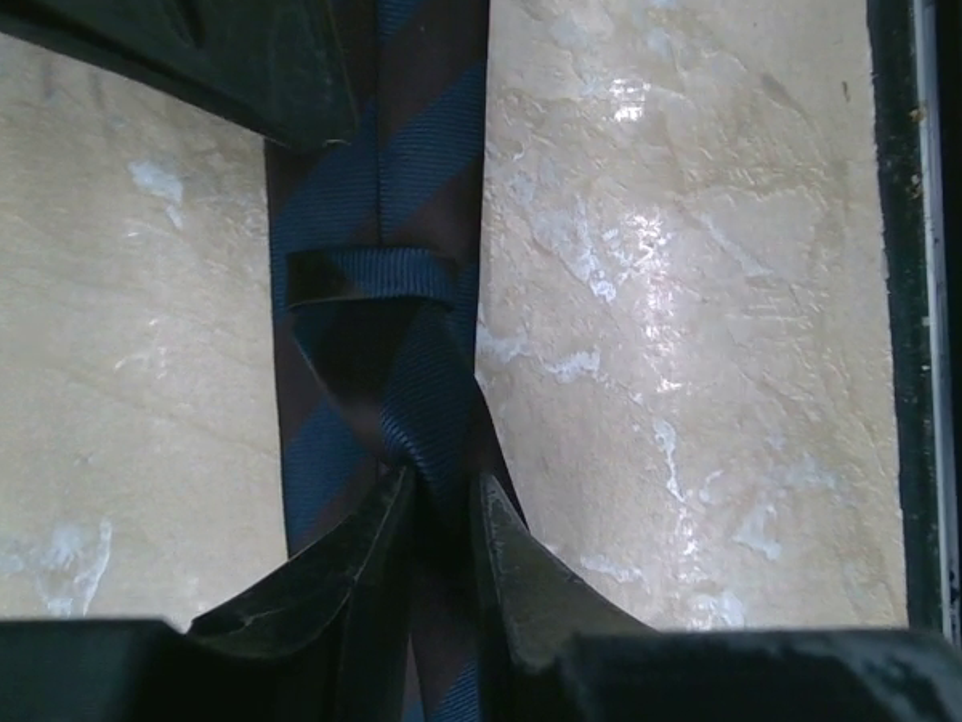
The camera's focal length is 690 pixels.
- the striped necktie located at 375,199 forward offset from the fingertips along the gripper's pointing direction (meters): 0.079
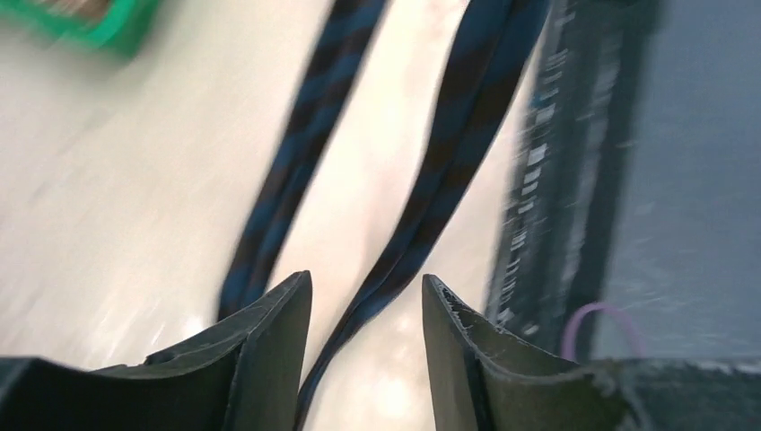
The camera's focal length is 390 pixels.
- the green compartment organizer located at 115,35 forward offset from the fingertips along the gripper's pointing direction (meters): 0.195
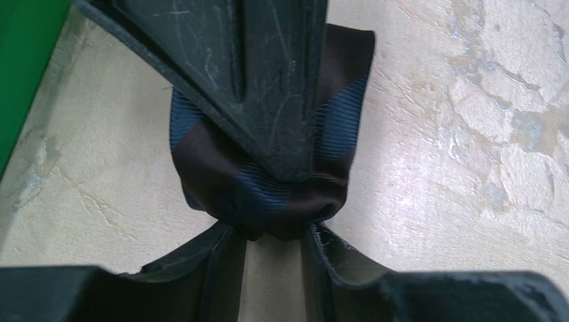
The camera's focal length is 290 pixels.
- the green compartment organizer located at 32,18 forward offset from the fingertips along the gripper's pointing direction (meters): 0.081
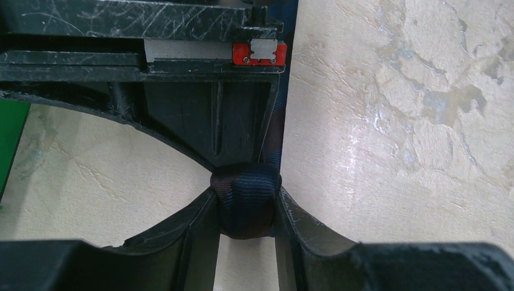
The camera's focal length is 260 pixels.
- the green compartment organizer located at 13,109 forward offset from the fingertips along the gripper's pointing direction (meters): 0.048
